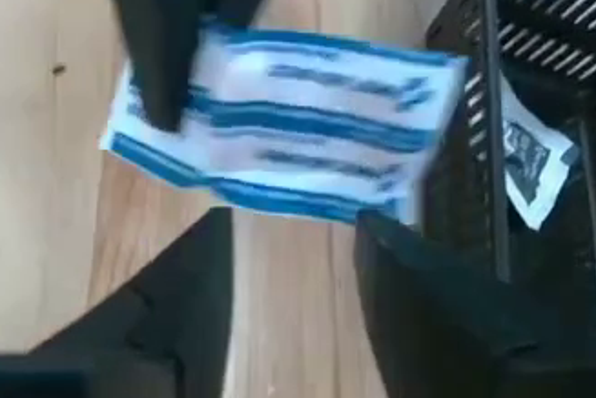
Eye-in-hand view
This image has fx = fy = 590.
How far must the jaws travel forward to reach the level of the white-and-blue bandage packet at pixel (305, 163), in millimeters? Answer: Approximately 7 mm.
